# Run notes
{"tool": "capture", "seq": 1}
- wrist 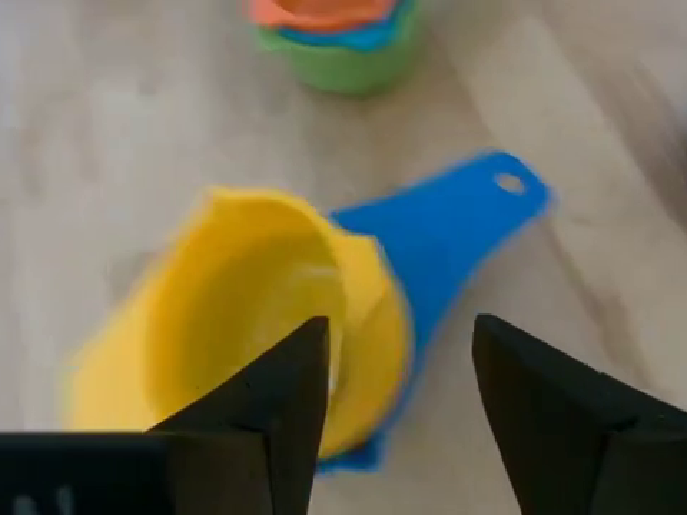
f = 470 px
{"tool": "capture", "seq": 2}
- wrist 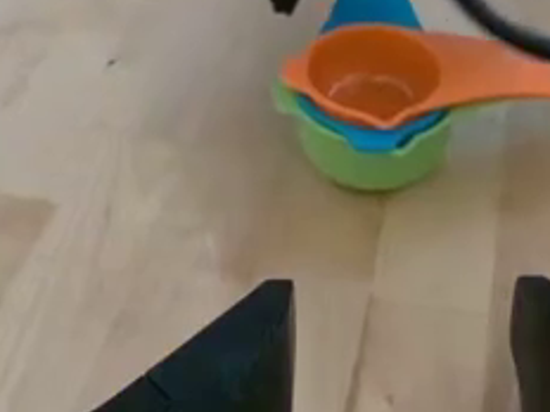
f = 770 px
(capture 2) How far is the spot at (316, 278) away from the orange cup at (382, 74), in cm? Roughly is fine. 9cm
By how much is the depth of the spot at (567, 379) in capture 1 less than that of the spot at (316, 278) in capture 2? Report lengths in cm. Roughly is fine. 24cm
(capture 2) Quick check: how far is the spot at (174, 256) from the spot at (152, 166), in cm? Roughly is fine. 5cm
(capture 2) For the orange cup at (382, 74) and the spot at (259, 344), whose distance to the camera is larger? the orange cup at (382, 74)
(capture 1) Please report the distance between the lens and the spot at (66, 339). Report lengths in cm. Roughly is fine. 21cm
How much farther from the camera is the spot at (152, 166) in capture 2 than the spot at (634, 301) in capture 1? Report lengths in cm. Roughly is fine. 18cm
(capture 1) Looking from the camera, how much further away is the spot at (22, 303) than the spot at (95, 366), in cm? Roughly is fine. 7cm
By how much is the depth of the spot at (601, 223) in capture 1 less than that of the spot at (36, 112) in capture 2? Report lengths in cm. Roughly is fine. 20cm
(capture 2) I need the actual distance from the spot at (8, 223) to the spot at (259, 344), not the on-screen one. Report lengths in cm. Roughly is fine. 27cm
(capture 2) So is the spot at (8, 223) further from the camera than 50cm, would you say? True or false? false
